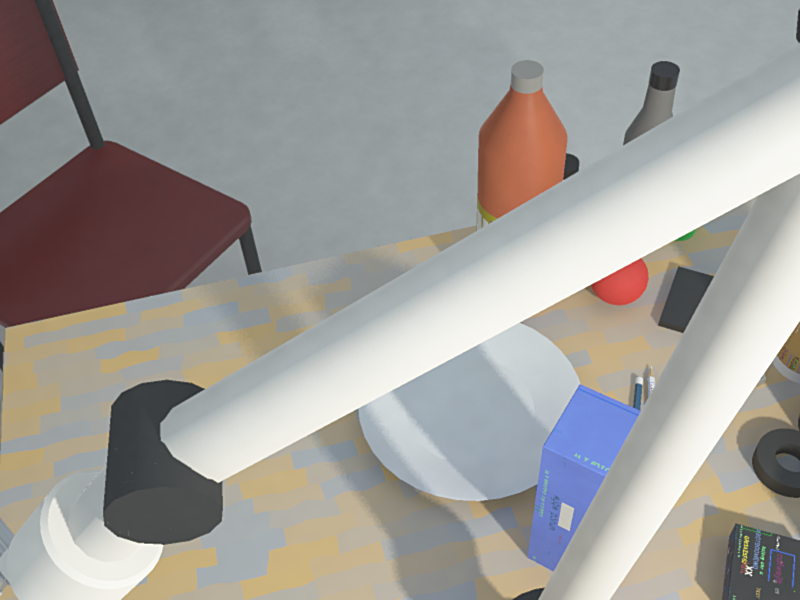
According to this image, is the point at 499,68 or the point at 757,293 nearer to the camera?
the point at 757,293

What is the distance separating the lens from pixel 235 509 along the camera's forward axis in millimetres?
907

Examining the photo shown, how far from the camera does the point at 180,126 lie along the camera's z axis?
2588 mm

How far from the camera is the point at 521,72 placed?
2.752ft

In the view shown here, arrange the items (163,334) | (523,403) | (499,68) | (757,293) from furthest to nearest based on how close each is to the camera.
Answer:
1. (499,68)
2. (163,334)
3. (523,403)
4. (757,293)

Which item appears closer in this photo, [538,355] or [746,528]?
[746,528]

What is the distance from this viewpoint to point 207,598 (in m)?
0.848

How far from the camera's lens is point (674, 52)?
270.4 centimetres

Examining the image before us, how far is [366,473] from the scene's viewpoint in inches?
36.46

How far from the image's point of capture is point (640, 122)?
1008 millimetres

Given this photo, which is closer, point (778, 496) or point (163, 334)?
point (778, 496)

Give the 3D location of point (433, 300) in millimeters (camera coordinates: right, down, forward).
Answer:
(14, 0, 368)

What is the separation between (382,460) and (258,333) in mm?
239

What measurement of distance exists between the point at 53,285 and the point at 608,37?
1.889m

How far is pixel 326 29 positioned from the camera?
113.13 inches

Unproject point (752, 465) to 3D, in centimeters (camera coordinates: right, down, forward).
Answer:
(35.4, 16.6, 91.0)

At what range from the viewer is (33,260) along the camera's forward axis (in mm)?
1619

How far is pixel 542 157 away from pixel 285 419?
543mm

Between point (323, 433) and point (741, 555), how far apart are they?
1.391 ft

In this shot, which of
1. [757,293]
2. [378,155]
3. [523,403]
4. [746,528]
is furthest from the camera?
[378,155]

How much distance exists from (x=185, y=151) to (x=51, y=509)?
84.67 inches

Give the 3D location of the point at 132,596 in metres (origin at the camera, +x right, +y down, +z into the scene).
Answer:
(-0.252, 0.279, 0.853)

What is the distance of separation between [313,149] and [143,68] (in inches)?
27.12
